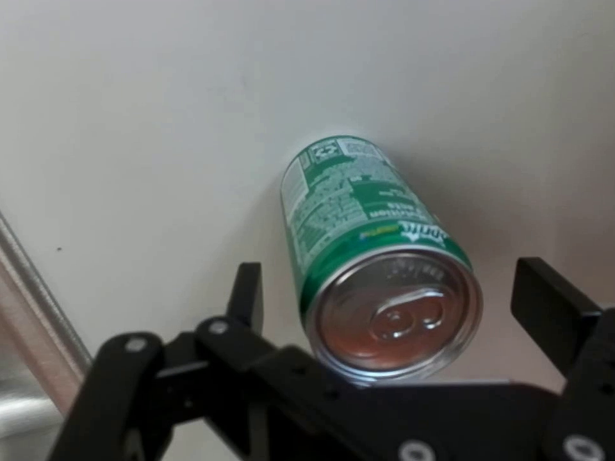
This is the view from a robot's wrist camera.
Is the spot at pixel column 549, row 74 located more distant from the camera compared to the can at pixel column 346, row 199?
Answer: yes
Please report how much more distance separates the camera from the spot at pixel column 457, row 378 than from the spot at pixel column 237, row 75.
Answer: approximately 111 mm
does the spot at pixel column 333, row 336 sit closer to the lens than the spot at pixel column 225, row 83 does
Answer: yes
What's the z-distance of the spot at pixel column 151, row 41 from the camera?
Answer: approximately 190 mm
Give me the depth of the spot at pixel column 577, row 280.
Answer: approximately 283 mm
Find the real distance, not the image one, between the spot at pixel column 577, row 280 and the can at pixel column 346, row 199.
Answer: approximately 195 mm
